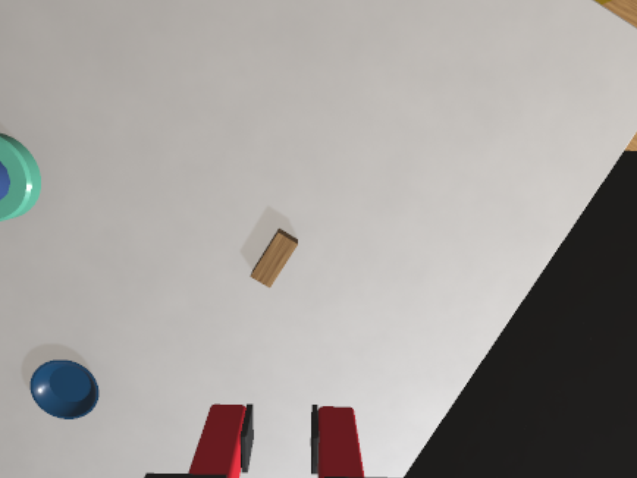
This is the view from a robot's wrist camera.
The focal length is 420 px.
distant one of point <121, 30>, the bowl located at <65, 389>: bowl located at <65, 389>
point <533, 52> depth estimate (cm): 43.0
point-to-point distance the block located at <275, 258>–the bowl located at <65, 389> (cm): 30.0
